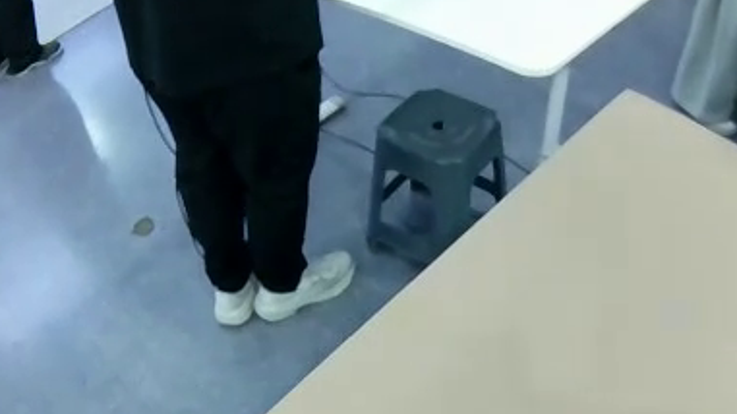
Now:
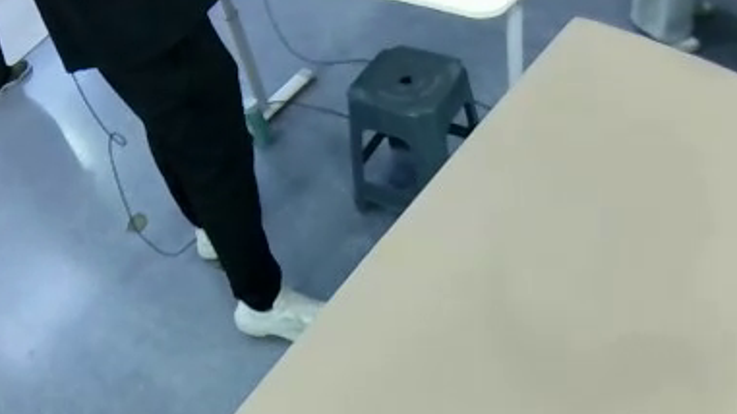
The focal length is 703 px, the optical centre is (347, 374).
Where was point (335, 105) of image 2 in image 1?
[362, 138]
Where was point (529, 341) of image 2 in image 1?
out of view
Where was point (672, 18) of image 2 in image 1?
[712, 99]
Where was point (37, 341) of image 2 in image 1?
[25, 331]
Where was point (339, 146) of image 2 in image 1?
[360, 180]
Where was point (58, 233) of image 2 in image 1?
[63, 223]
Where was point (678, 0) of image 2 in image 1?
[721, 83]
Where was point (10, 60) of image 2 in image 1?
[43, 40]
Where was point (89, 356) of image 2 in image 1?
[75, 356]
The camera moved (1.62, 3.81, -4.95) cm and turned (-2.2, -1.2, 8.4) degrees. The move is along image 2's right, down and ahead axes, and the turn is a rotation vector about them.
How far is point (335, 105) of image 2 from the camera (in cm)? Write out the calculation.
Same point in image 1: (362, 138)
Lens distortion: too large to triangulate
Depth ≈ 236.2 cm
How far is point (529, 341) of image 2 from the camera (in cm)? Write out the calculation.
Same point in image 1: out of view, so can't triangulate
Depth ≈ 78.6 cm
